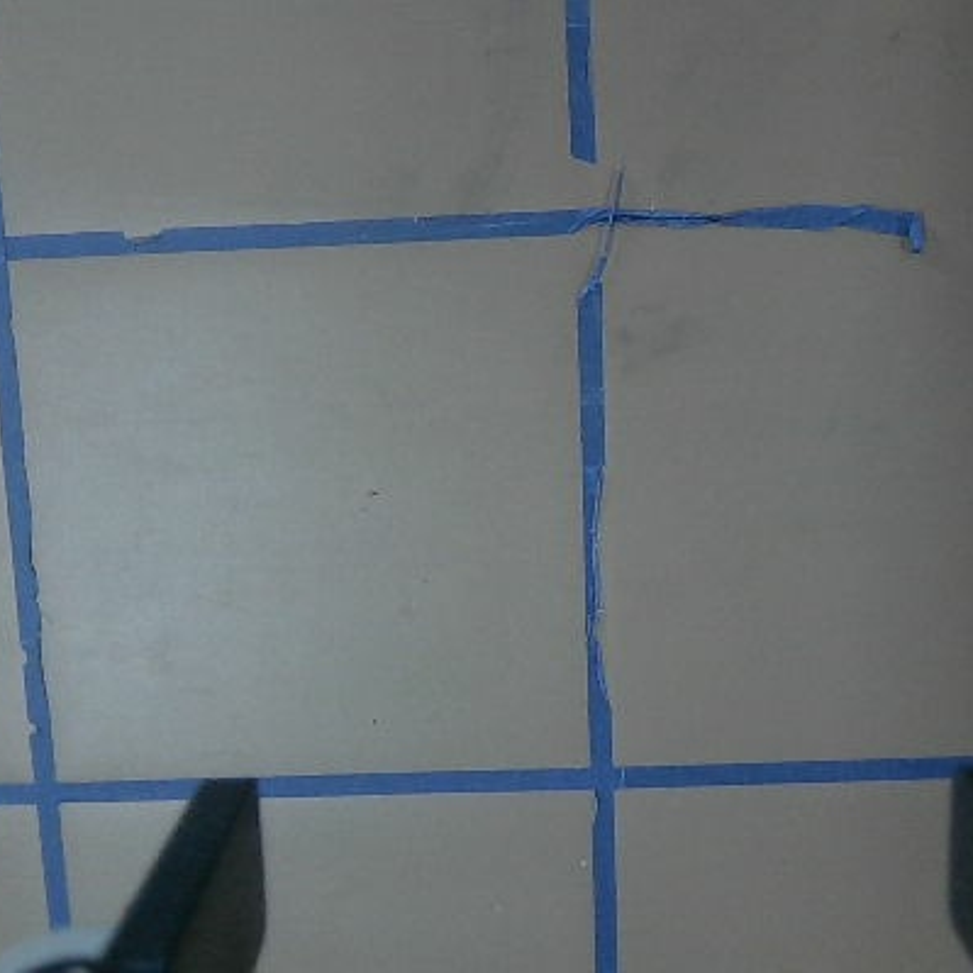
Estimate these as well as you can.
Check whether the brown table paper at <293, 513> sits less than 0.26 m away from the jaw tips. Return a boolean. false
